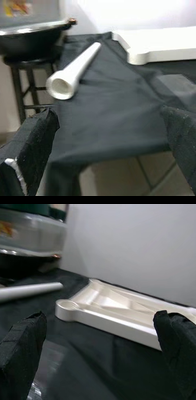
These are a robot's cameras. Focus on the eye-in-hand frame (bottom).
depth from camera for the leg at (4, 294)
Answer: 41.3 centimetres
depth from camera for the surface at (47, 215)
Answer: 73.5 centimetres
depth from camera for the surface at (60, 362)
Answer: 28.7 centimetres
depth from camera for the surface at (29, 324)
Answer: 8.1 centimetres
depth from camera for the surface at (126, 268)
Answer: 89.1 centimetres
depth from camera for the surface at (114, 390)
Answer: 26.7 centimetres
